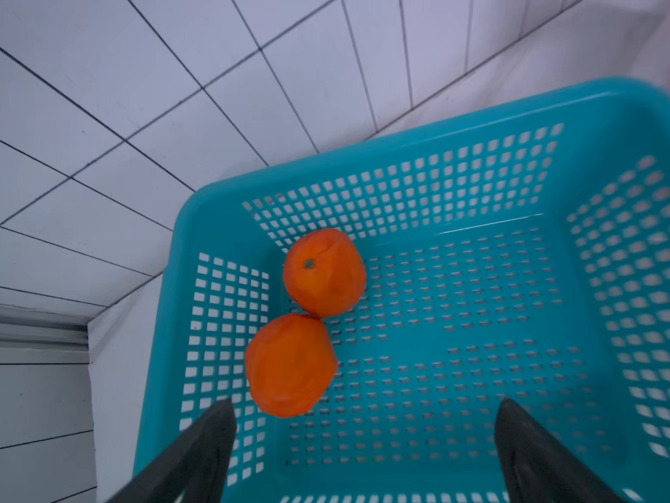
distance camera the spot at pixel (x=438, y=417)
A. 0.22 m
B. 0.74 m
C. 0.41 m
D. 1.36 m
A.

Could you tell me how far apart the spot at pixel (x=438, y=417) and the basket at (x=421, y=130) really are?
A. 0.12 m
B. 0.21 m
B.

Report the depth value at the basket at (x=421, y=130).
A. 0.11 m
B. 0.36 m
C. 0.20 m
C.

